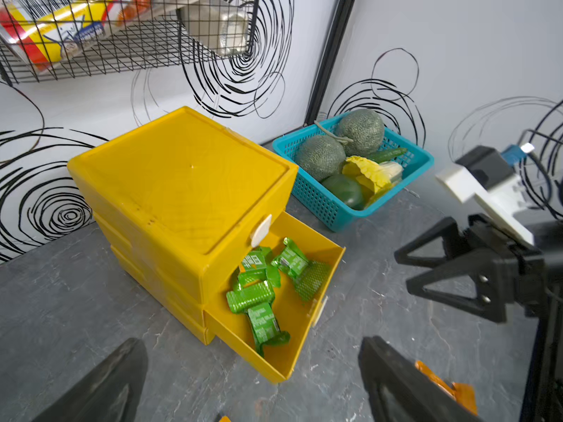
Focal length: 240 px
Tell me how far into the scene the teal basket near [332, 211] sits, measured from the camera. 0.491 metres.
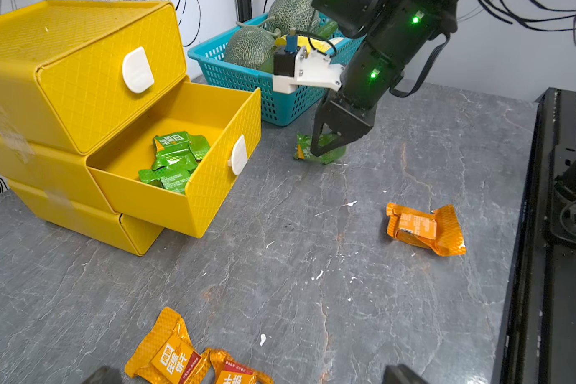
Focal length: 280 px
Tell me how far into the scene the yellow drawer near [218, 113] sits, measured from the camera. 0.391 metres.
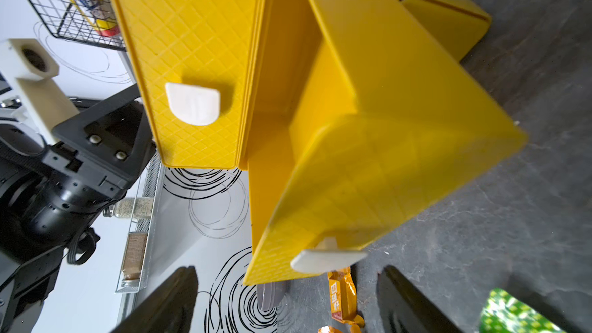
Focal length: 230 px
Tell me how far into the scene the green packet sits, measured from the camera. 0.119 metres.
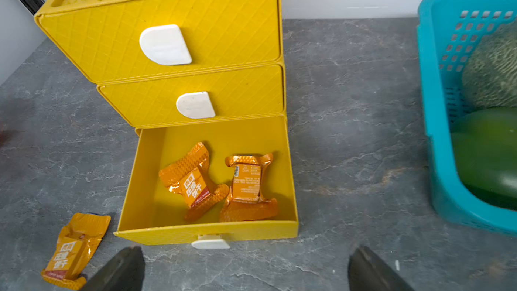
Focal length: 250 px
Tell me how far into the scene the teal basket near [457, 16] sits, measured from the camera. 0.302 metres.
